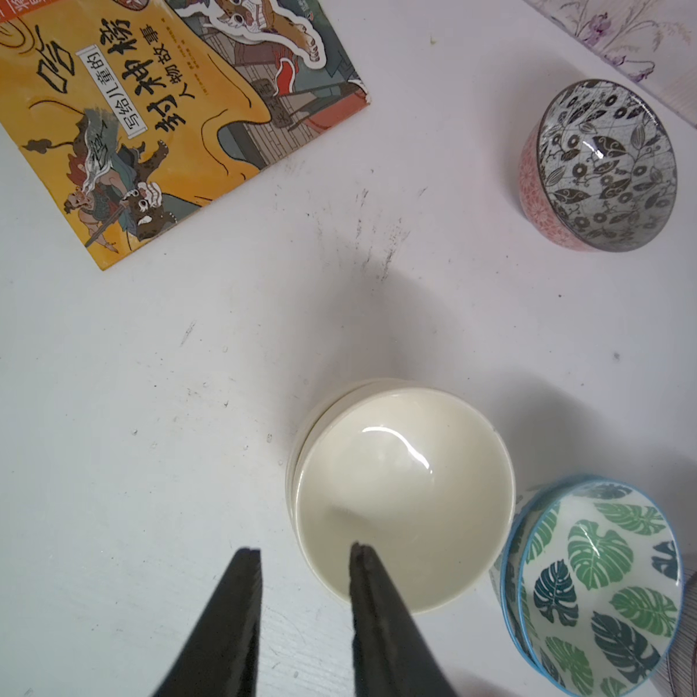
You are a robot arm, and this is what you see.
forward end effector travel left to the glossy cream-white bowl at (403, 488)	12 cm.
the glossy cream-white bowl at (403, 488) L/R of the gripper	Right.
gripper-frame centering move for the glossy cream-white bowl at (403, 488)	6 cm to the right, then 10 cm down.
